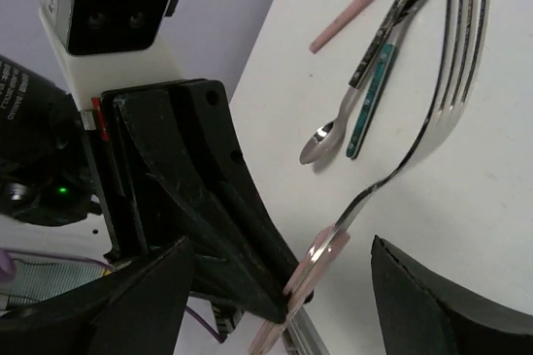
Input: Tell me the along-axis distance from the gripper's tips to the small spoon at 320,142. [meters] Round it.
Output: 0.23
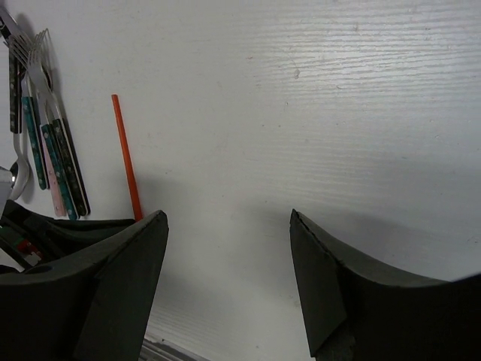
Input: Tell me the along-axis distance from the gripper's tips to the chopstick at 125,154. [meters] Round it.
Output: 0.13
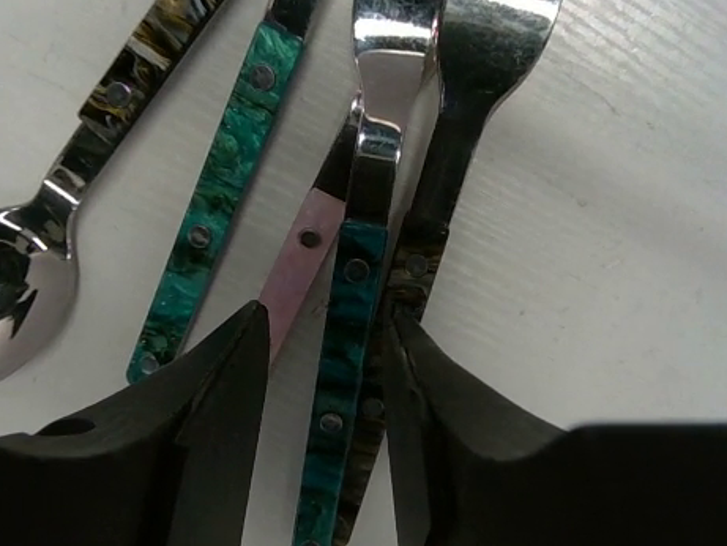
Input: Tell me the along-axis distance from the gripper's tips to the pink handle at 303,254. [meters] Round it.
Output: 0.02
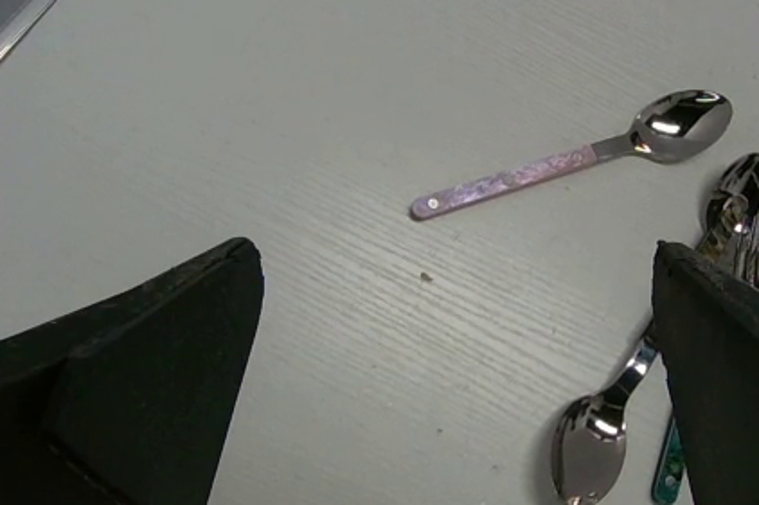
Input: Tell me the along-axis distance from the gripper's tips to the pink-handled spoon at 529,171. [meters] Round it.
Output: 0.18
